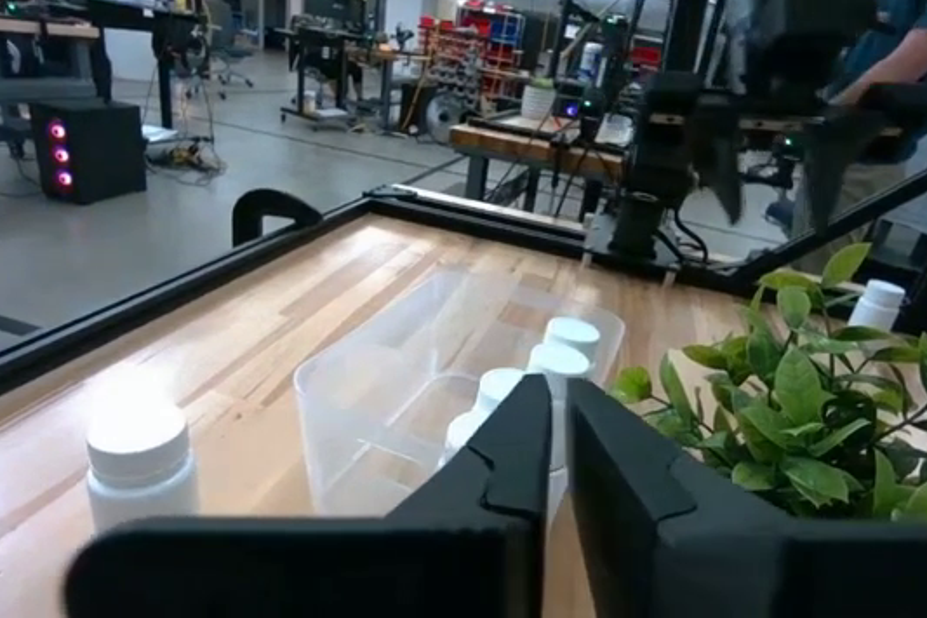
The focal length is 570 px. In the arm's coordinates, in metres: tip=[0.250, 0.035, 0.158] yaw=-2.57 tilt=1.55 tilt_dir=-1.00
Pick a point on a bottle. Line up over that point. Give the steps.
Bottle: pixel (143, 479)
Going straight down, the gripper lands: below the image
Error right in the image ≈ -0.145 m
Error up in the image ≈ 0.091 m
Image right, in the arm's axes = (cos(yaw), sin(yaw)) = (cos(-2.57), sin(-2.57)) = (-0.841, -0.541)
Image up, in the arm's axes = (-sin(yaw), cos(yaw)) = (0.541, -0.841)
Move = error right * image right + error up * image up = -0.145 * (-0.841, -0.541) + 0.091 * (0.541, -0.841) = (0.171, 0.002) m
Target = tip + move = (0.250, 0.035) + (0.171, 0.002) = (0.421, 0.037) m
Distance to move = sqrt(0.171^2 + 0.002^2) = 0.171 m
Lined up before moving (within 0.02 m)? 0.171 >= 0.02, so no
